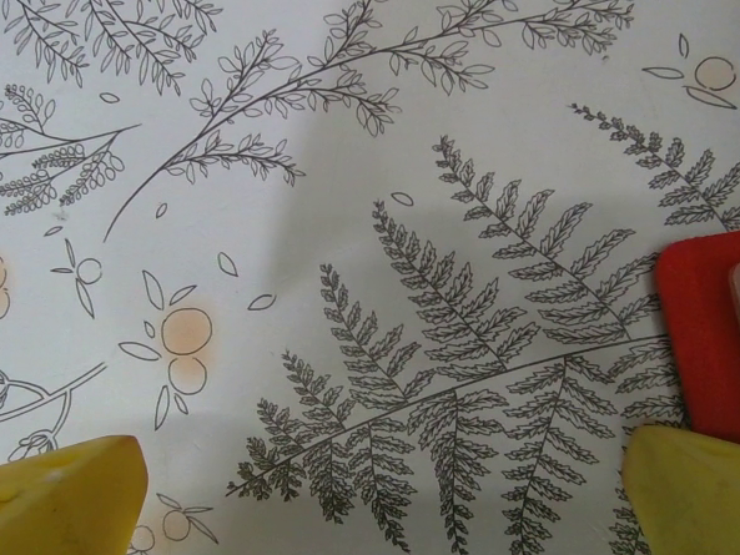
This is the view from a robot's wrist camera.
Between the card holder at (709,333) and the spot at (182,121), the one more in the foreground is the card holder at (709,333).
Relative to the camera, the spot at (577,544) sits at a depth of 94 mm.
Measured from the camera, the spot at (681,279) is 90 mm away.
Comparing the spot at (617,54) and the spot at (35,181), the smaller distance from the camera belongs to the spot at (617,54).
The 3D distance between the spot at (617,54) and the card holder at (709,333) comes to 60 mm.
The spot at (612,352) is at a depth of 96 mm.
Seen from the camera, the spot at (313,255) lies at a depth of 109 mm.
